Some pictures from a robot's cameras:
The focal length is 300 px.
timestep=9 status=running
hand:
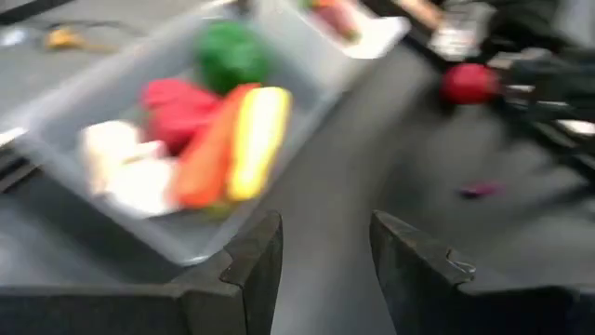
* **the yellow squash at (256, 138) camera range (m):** 0.290
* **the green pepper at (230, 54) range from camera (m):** 0.323
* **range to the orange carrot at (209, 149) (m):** 0.272
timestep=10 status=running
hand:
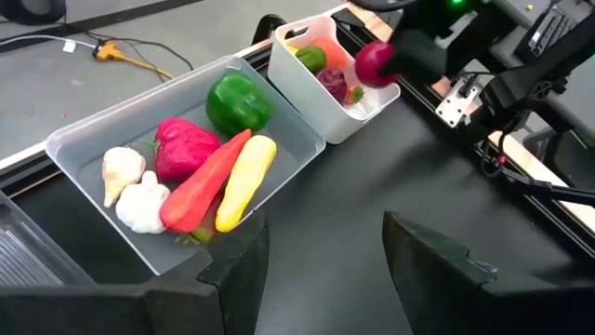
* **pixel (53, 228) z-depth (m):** 0.307
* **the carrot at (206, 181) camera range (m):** 0.322
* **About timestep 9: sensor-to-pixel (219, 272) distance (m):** 0.063
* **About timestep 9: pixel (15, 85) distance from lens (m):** 1.132
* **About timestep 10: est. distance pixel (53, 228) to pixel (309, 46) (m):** 0.396
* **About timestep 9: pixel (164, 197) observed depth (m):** 0.273
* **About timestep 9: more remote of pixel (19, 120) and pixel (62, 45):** pixel (62, 45)
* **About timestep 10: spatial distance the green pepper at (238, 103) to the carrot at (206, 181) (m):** 0.114
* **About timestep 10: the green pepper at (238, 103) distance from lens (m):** 0.380
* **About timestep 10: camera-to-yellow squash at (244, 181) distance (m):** 0.334
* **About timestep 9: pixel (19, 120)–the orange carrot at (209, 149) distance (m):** 0.142
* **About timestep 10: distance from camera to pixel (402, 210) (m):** 0.482
